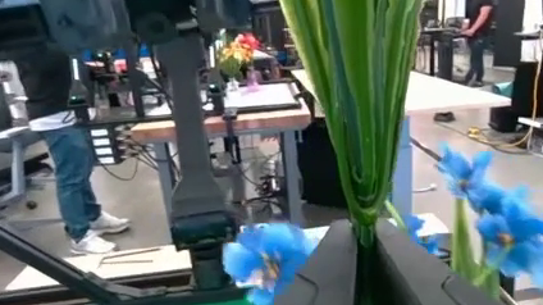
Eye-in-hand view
Find the distance between the point at [525, 151] and the camera. Round it. Reply in plain English.
=> The z-distance from the camera to the point at [525, 151] is 3.3 metres.
Out of the point at [250, 68] and the point at [487, 139], which one is the farther away? Reply in plain English.
=> Looking at the point at [250, 68] and the point at [487, 139], the one further back is the point at [487, 139].
Distance of the point at [250, 68] relative to the point at [190, 282]? Round it. Reply in plain English.
=> Measured in 3D, the distance from the point at [190, 282] to the point at [250, 68] is 1.9 metres.
Camera distance of the point at [190, 282]? Round it. Reply in plain English.
=> The distance between the lens and the point at [190, 282] is 0.6 metres.
